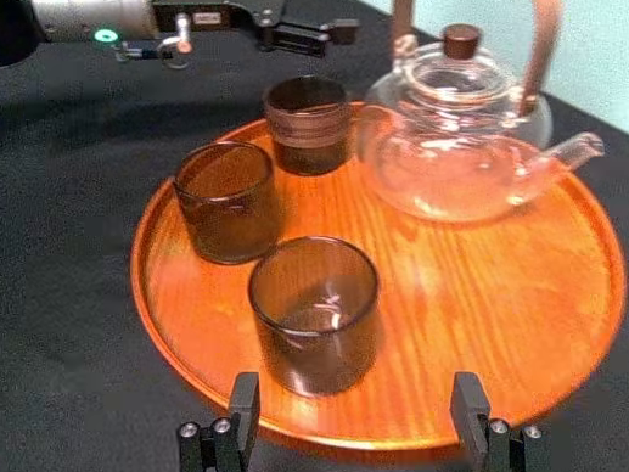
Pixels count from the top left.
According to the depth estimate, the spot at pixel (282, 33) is 0.355 m from the camera.
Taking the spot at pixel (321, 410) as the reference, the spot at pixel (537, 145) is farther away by 0.063 m.
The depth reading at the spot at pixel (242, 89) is 0.542 m.
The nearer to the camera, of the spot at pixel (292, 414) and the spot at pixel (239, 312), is the spot at pixel (292, 414).
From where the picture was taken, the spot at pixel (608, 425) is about 0.236 m away.
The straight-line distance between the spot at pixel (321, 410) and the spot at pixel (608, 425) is 0.149 m.
